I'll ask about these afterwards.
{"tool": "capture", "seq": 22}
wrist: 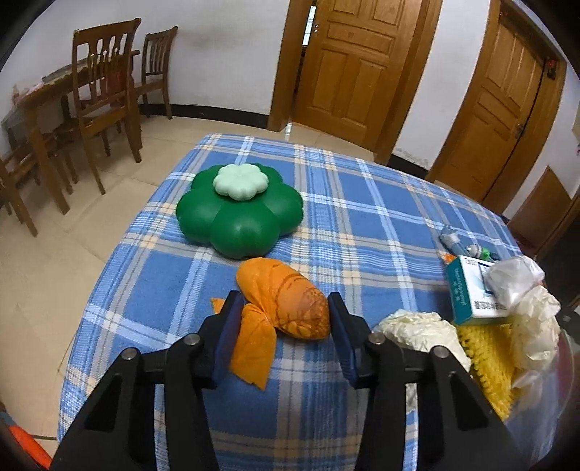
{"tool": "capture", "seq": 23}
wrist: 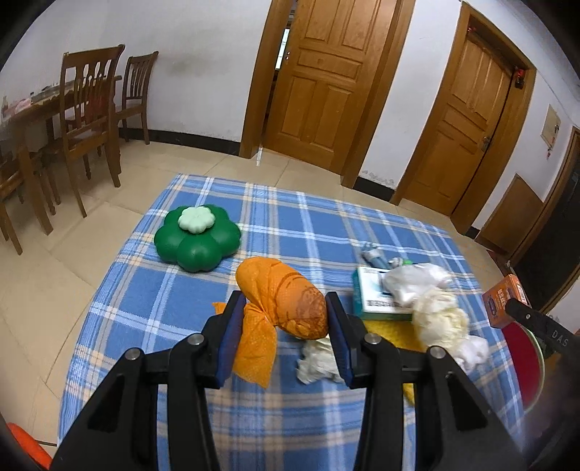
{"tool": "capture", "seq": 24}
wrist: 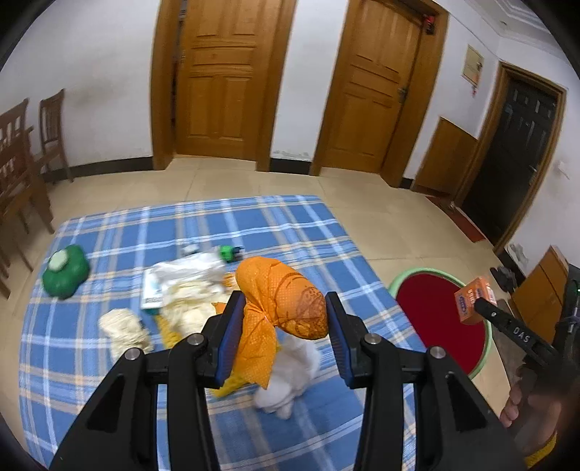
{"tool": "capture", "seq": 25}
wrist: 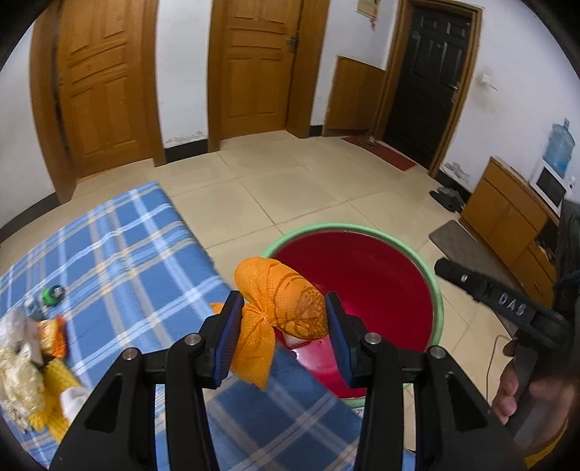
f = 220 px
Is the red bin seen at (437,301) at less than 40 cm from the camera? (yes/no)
Yes.
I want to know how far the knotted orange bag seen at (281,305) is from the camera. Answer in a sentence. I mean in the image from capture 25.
It's 11.0 cm away.
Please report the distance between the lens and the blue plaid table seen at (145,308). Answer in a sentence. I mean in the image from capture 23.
The depth is 16.6 cm.
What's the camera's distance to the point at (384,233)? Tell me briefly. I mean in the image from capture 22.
19.1 cm or so.
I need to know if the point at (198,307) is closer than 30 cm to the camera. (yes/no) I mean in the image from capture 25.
Yes.
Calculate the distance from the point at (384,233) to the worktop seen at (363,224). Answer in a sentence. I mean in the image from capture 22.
It's about 2.2 cm.
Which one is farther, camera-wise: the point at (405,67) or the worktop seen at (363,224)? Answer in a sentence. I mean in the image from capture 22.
The point at (405,67) is deeper.
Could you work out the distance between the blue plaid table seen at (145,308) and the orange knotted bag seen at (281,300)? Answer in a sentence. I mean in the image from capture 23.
It's about 14.1 cm.
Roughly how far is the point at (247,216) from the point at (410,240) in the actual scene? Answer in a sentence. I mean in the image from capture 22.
I'd say 15.5 cm.
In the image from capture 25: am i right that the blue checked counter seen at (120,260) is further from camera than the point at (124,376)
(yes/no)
Yes.
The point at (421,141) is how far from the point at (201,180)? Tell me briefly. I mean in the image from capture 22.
Straight line: 172.4 cm.
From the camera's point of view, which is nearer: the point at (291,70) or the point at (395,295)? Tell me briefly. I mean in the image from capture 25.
The point at (395,295), it seems.
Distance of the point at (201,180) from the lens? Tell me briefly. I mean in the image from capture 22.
Close to 16.1 cm.
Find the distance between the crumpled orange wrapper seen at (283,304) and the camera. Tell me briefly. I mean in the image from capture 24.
11.0 cm or so.
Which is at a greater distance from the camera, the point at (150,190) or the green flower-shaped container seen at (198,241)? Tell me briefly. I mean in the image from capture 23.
The point at (150,190), I'd say.
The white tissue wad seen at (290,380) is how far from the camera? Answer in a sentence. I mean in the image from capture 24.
The white tissue wad seen at (290,380) sits about 15.9 cm away.
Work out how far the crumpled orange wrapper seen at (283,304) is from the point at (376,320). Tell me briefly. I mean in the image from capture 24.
~20.3 cm
